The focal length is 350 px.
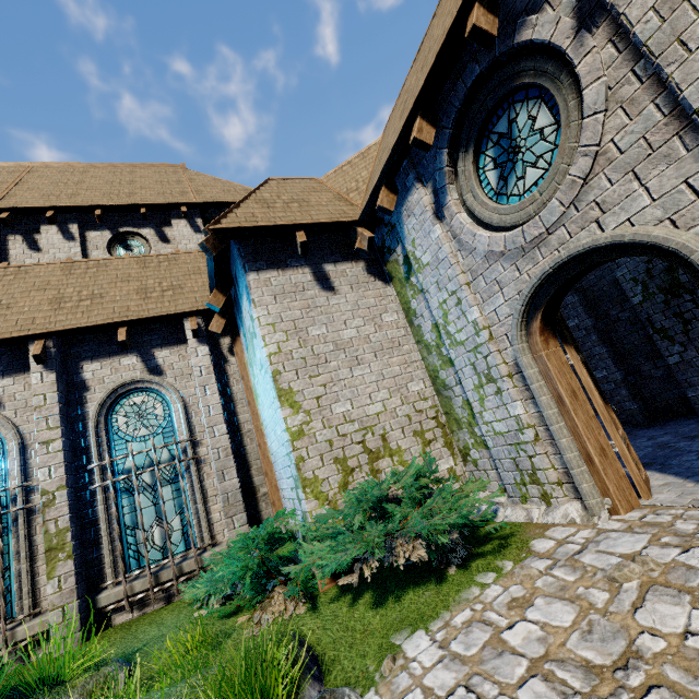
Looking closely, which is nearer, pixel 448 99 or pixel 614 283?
pixel 448 99

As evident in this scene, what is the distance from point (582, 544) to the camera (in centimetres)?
368

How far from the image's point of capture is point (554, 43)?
359 cm

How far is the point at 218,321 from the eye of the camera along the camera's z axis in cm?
859

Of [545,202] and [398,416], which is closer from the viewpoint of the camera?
[545,202]

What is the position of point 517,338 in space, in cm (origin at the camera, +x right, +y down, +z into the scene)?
(221, -15, 461)

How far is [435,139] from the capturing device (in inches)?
213

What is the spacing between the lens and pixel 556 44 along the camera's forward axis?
141 inches

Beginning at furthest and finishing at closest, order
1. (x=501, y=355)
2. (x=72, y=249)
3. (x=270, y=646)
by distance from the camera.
(x=72, y=249), (x=501, y=355), (x=270, y=646)

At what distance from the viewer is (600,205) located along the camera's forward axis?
11.6 feet

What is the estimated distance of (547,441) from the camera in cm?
463

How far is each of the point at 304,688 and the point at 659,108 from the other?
6227mm

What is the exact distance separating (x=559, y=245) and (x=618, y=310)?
6319mm

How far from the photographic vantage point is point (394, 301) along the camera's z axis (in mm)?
7422

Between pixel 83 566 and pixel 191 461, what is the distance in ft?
8.22

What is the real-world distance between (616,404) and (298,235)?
878 centimetres

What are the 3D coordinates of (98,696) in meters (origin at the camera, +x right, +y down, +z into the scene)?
(-3.03, 4.20, 4.23)

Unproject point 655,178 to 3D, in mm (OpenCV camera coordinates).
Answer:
(2710, -1512, 3092)

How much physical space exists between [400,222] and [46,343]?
7.76 meters

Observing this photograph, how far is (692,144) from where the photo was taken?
2.84 meters

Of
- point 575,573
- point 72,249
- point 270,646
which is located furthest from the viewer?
point 72,249

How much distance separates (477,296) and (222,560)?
6080 mm

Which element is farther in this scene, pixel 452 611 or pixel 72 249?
pixel 72 249
